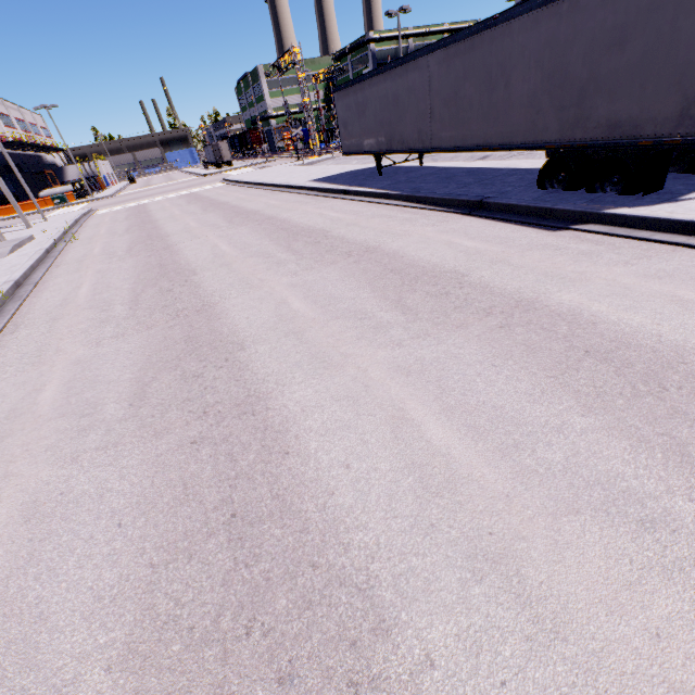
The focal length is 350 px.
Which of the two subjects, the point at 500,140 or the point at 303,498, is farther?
the point at 500,140

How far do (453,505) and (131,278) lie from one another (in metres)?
9.79

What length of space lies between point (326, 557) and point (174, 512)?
4.52 feet

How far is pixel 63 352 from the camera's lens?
19.5 feet

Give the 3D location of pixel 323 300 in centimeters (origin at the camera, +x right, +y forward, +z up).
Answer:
(-42, 592, 81)

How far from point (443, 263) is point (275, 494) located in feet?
16.7

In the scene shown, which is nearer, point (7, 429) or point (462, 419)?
point (462, 419)

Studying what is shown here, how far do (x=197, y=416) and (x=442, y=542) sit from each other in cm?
283

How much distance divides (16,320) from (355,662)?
9.87m

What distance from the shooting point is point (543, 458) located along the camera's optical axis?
2682mm

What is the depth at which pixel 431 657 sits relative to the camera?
5.97 ft

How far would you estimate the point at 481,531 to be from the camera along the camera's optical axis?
2307 mm

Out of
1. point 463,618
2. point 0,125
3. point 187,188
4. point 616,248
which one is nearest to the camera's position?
point 463,618

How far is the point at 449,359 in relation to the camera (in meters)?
3.93

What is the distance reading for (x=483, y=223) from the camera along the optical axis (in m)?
8.04

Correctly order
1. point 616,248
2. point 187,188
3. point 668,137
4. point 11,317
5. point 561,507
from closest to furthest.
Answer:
point 561,507, point 616,248, point 668,137, point 11,317, point 187,188

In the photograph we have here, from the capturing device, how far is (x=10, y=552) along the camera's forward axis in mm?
2797

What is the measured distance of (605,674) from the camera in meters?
1.66

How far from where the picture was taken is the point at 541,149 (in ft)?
27.3

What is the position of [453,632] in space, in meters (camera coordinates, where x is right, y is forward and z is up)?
(0.58, 1.89, -1.55)

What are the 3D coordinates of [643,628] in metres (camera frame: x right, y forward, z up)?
(1.51, 1.77, -1.43)

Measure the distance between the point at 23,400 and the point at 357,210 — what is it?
9.91 meters

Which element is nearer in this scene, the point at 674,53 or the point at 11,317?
the point at 674,53
